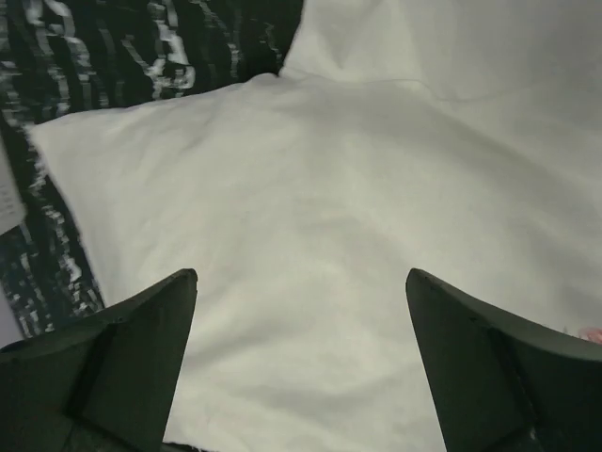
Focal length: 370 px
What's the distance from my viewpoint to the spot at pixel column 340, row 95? 314 millimetres
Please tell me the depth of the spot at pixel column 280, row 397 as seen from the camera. 374 millimetres
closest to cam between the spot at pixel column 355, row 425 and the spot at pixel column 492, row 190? The spot at pixel column 492, row 190
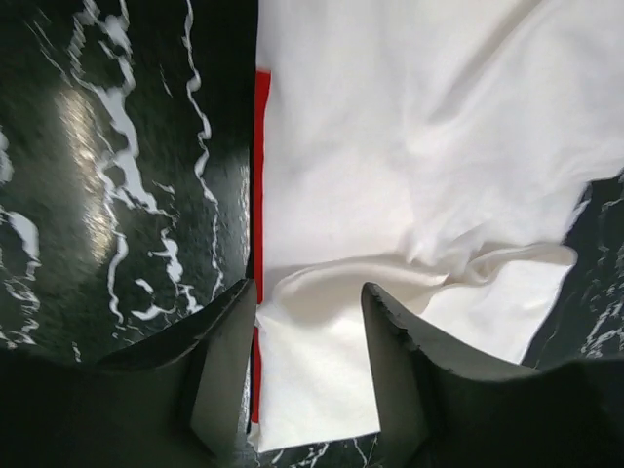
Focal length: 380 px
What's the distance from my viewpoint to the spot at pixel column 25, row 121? 167 millimetres
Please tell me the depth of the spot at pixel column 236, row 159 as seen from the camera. 203 millimetres
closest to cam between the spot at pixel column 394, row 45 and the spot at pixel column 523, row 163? The spot at pixel column 394, row 45
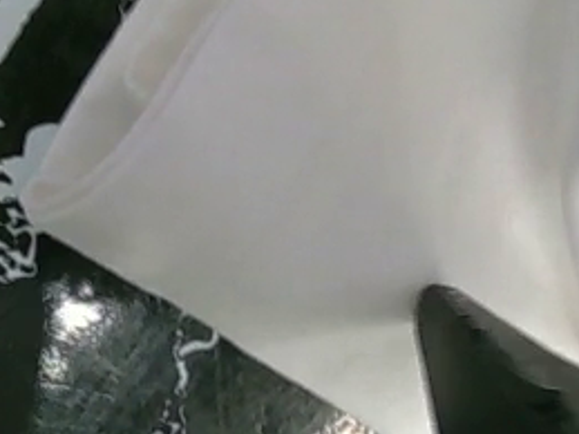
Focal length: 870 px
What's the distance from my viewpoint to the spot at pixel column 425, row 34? 151 millimetres
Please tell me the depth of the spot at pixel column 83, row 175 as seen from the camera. 148 millimetres
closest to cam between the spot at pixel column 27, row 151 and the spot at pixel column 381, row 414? The spot at pixel column 27, row 151
